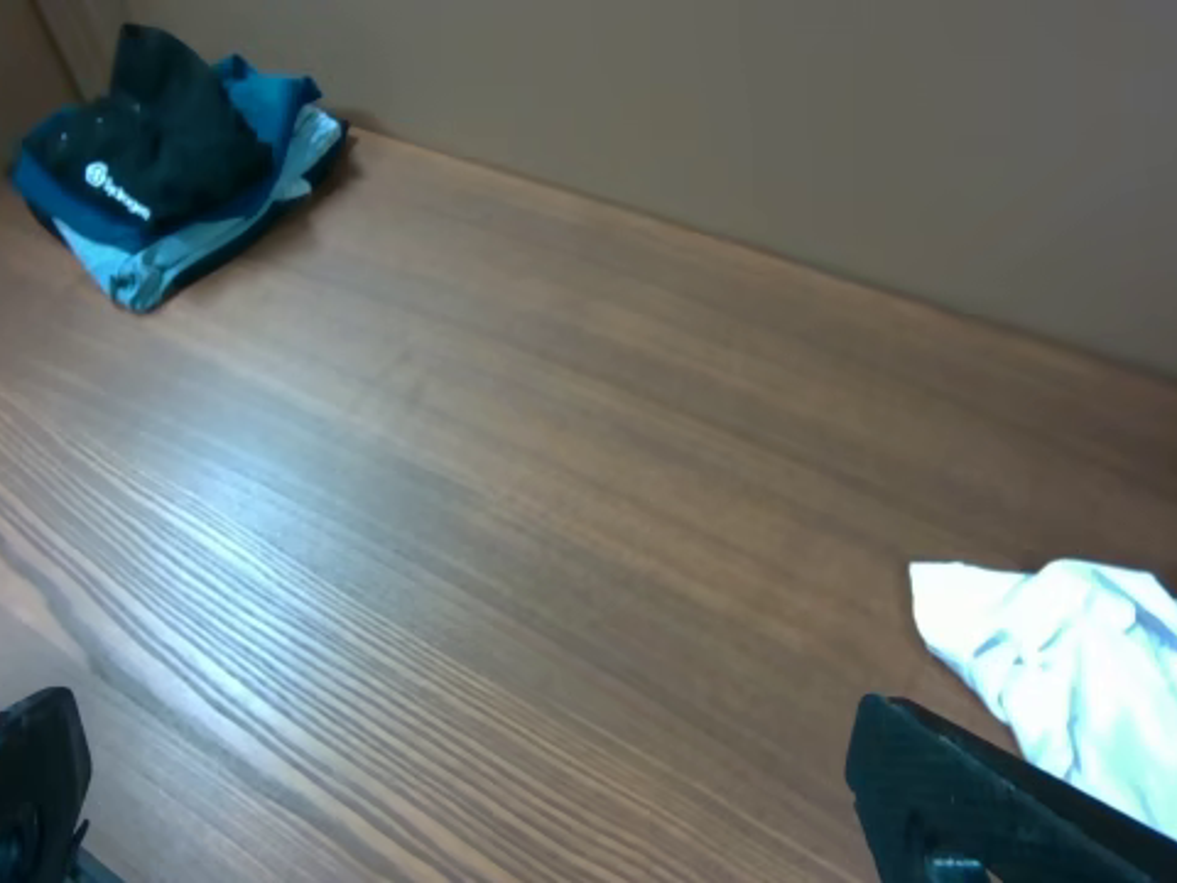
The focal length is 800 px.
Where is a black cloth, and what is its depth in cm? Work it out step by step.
Position in the image: (158, 150)
Edge pixels: (103, 209), (217, 75)
Size in pixels = √((217 - 103)² + (209 - 75)²) = 176 px
Physical size ≈ 17.7 cm
Depth = focal length × physical size / size in pixels = 800 × 17.7 / 176 = 80.5 cm
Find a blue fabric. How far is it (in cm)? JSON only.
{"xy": [273, 99], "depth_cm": 83.5}
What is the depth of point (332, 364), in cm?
73.9
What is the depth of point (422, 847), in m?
0.488
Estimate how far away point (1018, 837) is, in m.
0.068
